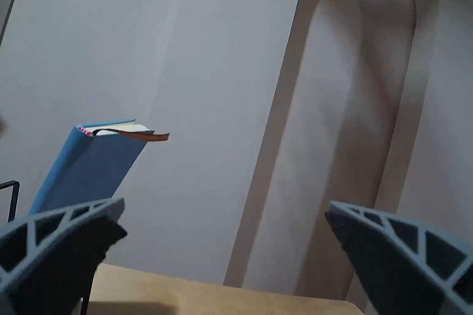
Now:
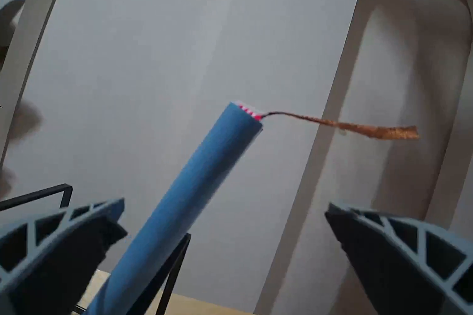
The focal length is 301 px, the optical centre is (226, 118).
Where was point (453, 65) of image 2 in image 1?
[398, 49]
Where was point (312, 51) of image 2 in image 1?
[259, 45]
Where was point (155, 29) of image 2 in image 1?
[109, 31]
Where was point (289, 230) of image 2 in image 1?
[251, 213]
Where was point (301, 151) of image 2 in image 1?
[254, 138]
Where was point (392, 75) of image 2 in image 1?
[339, 62]
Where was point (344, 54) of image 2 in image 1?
[292, 46]
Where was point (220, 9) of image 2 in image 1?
[171, 8]
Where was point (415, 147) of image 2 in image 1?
[364, 128]
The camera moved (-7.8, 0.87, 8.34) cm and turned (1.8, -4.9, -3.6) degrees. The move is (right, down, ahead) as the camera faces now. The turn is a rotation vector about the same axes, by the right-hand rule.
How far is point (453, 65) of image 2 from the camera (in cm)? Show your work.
Match in image 1: (398, 49)
Lens distortion: too large to triangulate
Estimated depth ≈ 146.7 cm
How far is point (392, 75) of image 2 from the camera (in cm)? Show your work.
Match in image 1: (339, 62)
Lens distortion: too large to triangulate
Estimated depth ≈ 143.9 cm
